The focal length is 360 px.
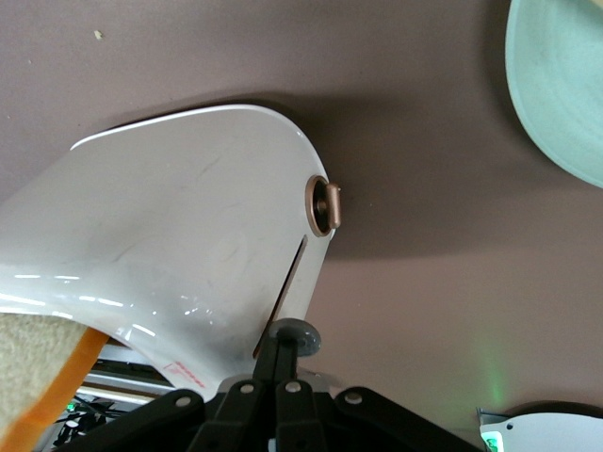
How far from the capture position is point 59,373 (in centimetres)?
17.0

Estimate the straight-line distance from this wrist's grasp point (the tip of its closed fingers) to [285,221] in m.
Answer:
0.070

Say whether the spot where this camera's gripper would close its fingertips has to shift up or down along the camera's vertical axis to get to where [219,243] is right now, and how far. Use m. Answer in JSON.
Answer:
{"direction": "up", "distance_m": 0.046}

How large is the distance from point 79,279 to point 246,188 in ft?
0.269

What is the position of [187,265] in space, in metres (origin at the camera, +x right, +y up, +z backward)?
(-0.048, -0.016, -0.147)

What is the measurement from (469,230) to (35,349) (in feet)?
0.919

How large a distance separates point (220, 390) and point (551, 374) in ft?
1.250

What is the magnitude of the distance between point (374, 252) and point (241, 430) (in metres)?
0.239

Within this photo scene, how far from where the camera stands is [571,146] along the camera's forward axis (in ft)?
0.639

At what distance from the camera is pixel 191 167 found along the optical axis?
0.185 m

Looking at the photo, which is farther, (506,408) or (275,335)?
(506,408)

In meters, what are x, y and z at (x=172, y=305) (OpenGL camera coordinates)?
(-0.052, -0.031, -0.141)

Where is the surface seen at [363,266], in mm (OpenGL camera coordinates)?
(52, -35, -327)

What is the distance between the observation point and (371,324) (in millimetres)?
386

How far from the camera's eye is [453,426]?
506 millimetres

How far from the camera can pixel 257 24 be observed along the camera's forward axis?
0.210 meters

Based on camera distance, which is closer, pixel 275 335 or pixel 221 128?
pixel 275 335

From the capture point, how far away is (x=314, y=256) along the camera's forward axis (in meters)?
0.225

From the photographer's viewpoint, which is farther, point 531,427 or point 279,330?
point 531,427

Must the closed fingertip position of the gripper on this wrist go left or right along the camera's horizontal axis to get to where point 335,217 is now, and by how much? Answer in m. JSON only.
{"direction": "right", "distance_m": 0.029}

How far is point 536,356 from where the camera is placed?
35.0 cm

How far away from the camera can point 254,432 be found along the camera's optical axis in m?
0.100

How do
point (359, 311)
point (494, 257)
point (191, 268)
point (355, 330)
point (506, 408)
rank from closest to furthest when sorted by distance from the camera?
1. point (191, 268)
2. point (494, 257)
3. point (359, 311)
4. point (355, 330)
5. point (506, 408)

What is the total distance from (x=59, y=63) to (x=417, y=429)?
12.72 inches

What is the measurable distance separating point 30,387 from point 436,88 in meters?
0.260

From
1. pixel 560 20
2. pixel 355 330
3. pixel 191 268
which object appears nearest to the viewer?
pixel 191 268

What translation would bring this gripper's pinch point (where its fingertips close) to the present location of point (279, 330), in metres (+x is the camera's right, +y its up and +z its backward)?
(-0.002, 0.008, -0.003)
